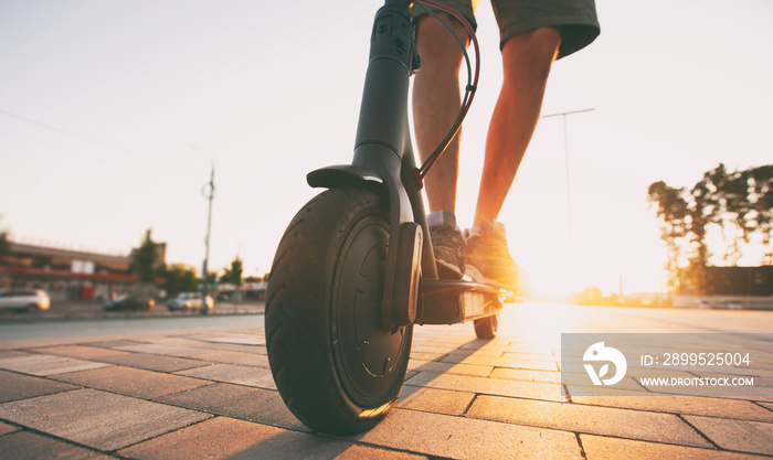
The depth of the scooter front wheel near <336, 314> is 392 mm.
Between the spot at <503, 175> and the spot at <329, 383>, the one that comes first in depth is the spot at <329, 383>.
The camera depth at the sneaker near <490, 256> is 836 mm.
As the crow flies, the sneaker near <490, 256> to the scooter front wheel near <336, 314> is 501 mm.
The spot at <329, 383> and the spot at <585, 12> are 747 mm apart.
The spot at <585, 12> sits 784 mm from the camera.
From the lens, the spot at <529, 72> is about 813 mm away.
